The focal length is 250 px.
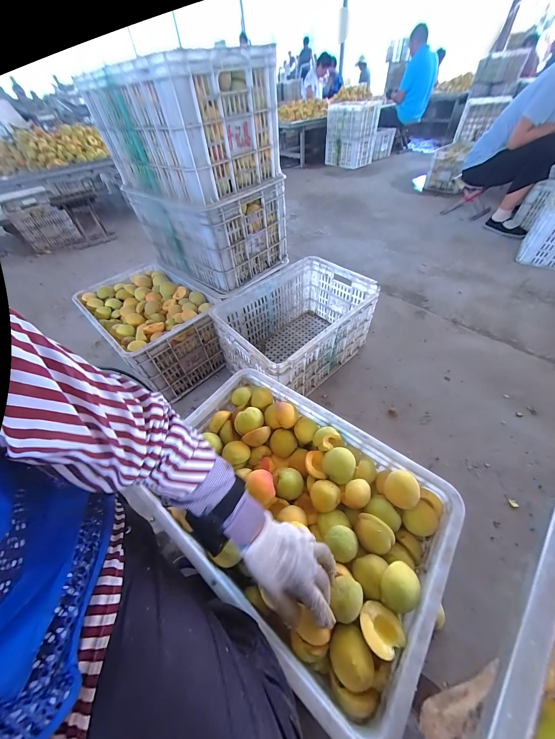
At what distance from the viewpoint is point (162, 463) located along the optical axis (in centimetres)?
30.3

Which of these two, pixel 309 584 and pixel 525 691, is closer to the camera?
pixel 525 691

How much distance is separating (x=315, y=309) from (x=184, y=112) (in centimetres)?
80.2

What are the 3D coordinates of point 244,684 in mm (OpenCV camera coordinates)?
(-33, 314, 247)

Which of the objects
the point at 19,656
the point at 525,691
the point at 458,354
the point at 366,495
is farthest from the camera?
the point at 458,354

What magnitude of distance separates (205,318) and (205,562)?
2.222 feet

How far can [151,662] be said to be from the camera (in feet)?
0.77

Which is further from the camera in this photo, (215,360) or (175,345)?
(215,360)

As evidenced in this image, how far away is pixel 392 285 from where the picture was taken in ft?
4.47

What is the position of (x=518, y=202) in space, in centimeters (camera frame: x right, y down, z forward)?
(165.0, -114.4, 169.2)

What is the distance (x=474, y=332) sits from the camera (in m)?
1.11

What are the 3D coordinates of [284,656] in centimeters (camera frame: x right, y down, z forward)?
(0.9, 37.7, 32.6)

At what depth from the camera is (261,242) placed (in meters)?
0.92

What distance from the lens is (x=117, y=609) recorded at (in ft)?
0.86

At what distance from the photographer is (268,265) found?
3.292 feet

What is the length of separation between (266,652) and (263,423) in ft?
1.14

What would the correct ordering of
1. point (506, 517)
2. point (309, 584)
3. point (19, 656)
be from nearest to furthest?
1. point (19, 656)
2. point (309, 584)
3. point (506, 517)

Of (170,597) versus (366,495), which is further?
(366,495)

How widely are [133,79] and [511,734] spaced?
4.003 ft

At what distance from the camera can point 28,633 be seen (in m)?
0.22

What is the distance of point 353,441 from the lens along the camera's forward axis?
1.762ft

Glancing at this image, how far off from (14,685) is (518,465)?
1054 mm

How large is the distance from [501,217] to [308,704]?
265.2cm
